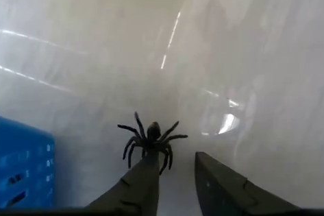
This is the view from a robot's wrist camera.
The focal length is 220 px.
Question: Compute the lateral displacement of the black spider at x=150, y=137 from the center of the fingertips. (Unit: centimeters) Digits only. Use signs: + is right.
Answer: -1.4

